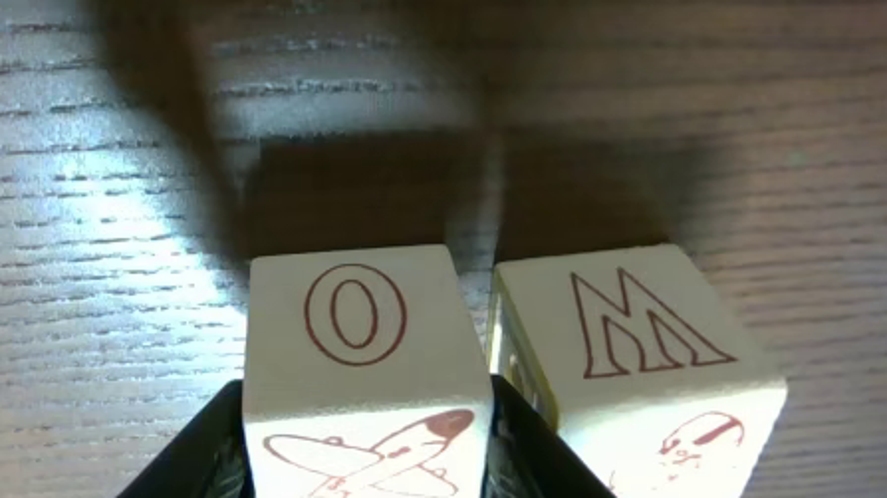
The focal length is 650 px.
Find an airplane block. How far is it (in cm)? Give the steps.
Position in the image: (368, 393)
Opposite edges: (242, 403), (489, 385)
Apparent span = sqrt((489 - 242)**2 + (403 - 385)**2) = 248 px
Real span ~ 3.0 cm
Depth = focal length * real span / apparent span = 650 * 3.0 / 248 = 7.9 cm
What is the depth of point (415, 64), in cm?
8.7
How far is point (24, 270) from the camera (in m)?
0.098
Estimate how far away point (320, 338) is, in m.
0.085
